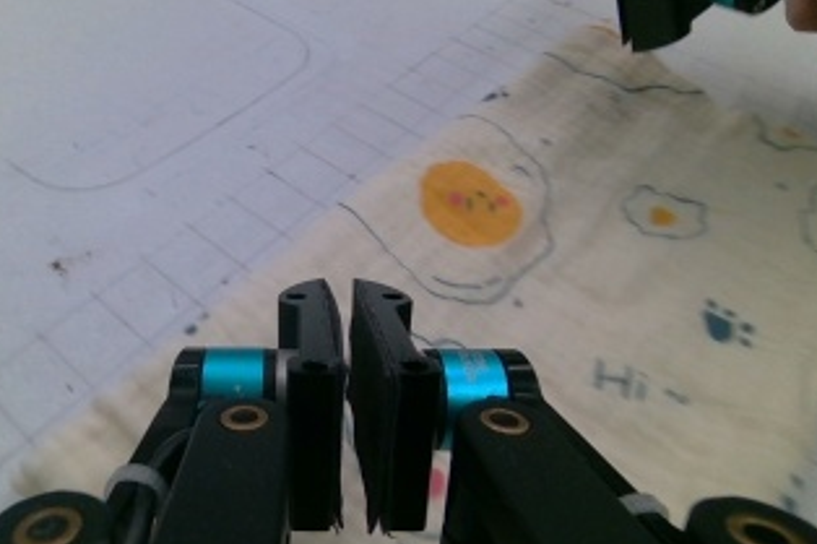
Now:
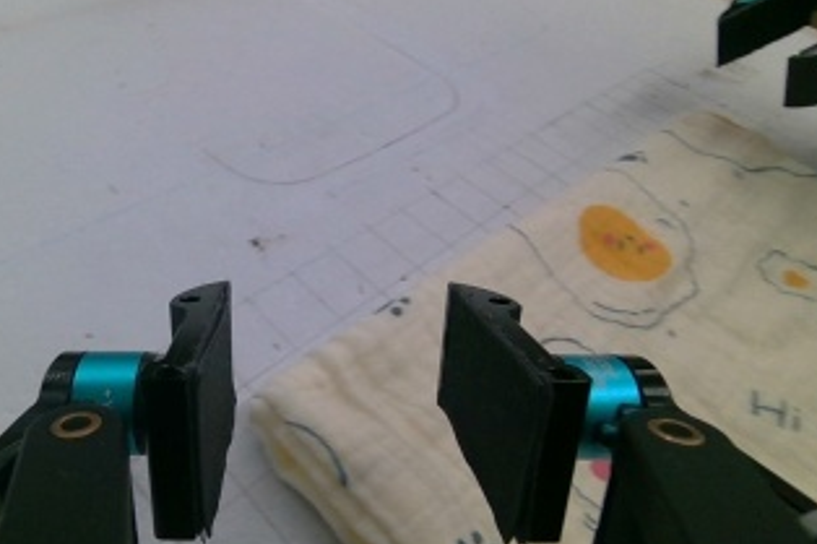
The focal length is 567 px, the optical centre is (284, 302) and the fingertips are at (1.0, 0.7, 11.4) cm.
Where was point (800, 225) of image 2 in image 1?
[675, 151]
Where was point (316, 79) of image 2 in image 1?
[146, 55]
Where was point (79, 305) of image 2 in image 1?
out of view
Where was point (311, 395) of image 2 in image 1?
[88, 449]
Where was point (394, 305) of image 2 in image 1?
[195, 321]
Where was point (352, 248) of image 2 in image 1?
[169, 254]
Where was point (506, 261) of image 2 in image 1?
[329, 243]
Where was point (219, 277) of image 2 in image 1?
[11, 314]
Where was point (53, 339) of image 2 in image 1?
out of view
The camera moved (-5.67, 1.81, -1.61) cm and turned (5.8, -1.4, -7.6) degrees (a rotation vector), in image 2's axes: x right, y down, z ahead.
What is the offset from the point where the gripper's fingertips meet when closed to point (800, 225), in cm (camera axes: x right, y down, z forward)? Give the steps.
Same point in image 1: (675, 151)
Lens distortion: small
Without the rotation = (675, 151) rotated by (-5.8, 1.4, 7.6) degrees = (702, 262)
Disparity in x = 702 - 800 = -98 px
Pixels from centre = 702 - 284 = 418 px
Depth = (focal length · move right - pixels from centre · move ahead) / disparity = (567 · (-5.67) - 418 · (-1.61)) / (-98) = (-3214.89 - (-672.98)) / (-98) = -2541.91 / (-98) = 25.9 cm
Right of the camera ≈ 23.8 cm
Down from the camera ≈ -3.6 cm
Offset = (right, down, depth) - fingertips = (23.8, -3.6, 25.9) - (1.0, 0.7, 11.4) = (22.8, -4.3, 14.5) cm
Between the fingers? no
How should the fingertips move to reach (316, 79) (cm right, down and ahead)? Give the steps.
Same point in image 1: (146, 55)
Lens distortion: small
Without the rotation = (146, 55) rotated by (-5.8, 1.4, 7.6) degrees = (194, 107)
Disparity in x = 194 - 316 = -122 px
Pixels from centre = 194 - 284 = -90 px
Depth = (focal length · move right - pixels from centre · move ahead) / disparity = (567 · (-5.67) - (-90) · (-1.61)) / (-122) = (-3214.89 - 144.9) / (-122) = -3359.79 / (-122) = 27.5 cm
Right of the camera = (x - centre x) · depth / focal length = (316 - 284) · 27.5 / 567 = 1.6 cm
Down from the camera = (y - centre y) · depth / focal length = (79 - 302) · 27.5 / 567 = -10.8 cm
Offset = (right, down, depth) - fingertips = (1.6, -10.8, 27.5) - (1.0, 0.7, 11.4) = (0.6, -11.5, 16.1) cm
Between the fingers? no
